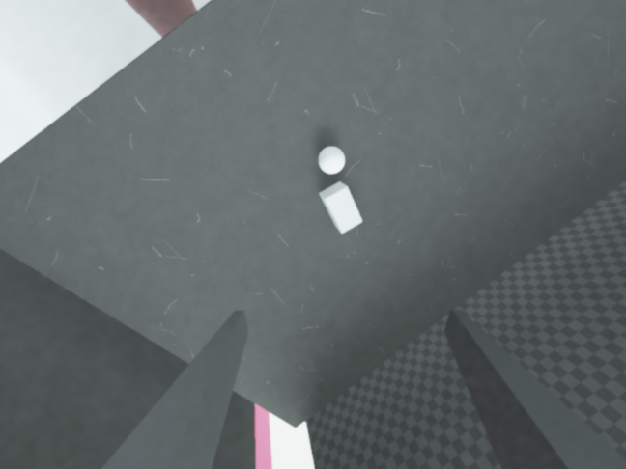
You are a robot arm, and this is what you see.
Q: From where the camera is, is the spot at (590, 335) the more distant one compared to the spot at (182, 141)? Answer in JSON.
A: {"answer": true}
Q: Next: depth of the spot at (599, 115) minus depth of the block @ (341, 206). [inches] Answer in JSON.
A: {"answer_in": 3.1}
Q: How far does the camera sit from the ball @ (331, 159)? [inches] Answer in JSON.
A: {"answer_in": 13.1}
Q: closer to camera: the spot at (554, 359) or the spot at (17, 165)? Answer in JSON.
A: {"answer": "spot at (17, 165)"}
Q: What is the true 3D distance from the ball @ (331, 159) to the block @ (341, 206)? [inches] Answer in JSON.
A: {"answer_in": 2.7}
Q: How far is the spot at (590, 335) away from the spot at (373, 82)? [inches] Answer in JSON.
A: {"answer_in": 22.9}
